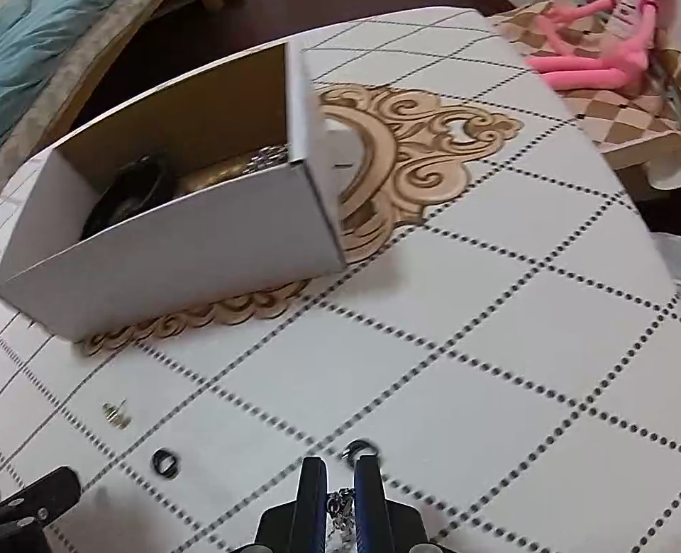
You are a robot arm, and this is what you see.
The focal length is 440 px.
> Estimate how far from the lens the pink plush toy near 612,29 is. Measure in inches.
about 21.2 in
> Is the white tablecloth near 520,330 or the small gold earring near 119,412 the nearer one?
the white tablecloth
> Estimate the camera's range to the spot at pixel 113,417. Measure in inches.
about 7.8 in
